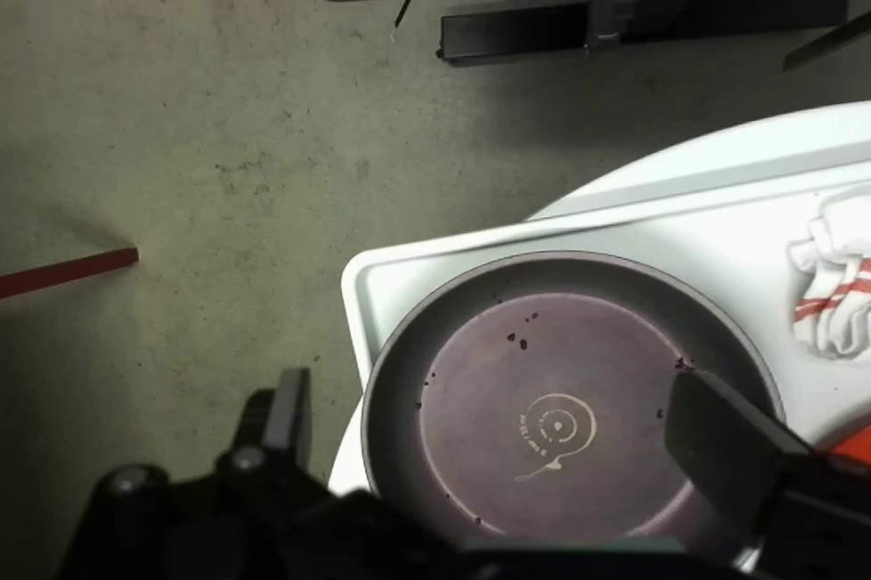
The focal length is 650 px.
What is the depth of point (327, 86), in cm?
135.3
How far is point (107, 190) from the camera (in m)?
1.546
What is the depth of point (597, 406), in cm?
56.2
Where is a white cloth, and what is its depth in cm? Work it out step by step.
Pixel: (859, 254)
Opposite edges: (861, 187), (861, 363)
Span in pixels = 363 - 187 = 176 px
Real span ≈ 12.7 cm
Distance = focal length * real span / span in pixels = 650 * 12.7 / 176 = 46.9 cm
